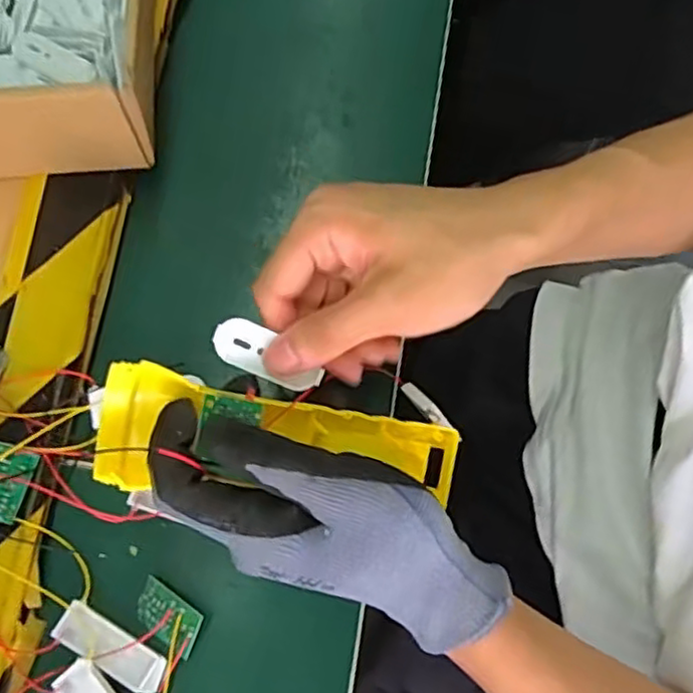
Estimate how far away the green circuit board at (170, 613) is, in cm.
32.8
